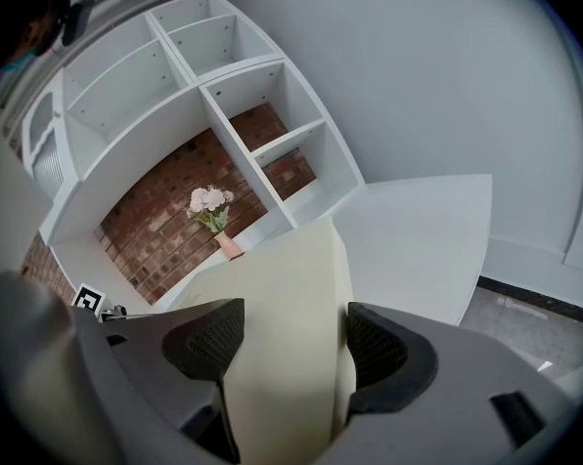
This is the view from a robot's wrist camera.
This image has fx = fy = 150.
<question>Say which is nearer to the lens: the board at x=283, y=308 or the spot at pixel x=361, y=213.
A) the board at x=283, y=308
B) the spot at pixel x=361, y=213</question>
<answer>A)</answer>
<question>does the camera sit more than 800 millimetres from the spot at pixel x=280, y=220
A) Yes
B) No</question>
<answer>B)</answer>
<question>Does the spot at pixel x=168, y=247 lie farther from the camera than the spot at pixel x=333, y=205?
A) Yes
B) No</question>
<answer>A)</answer>
<question>Is the spot at pixel x=208, y=149 farther from the camera than the spot at pixel x=392, y=252?
A) Yes
B) No</question>
<answer>A)</answer>
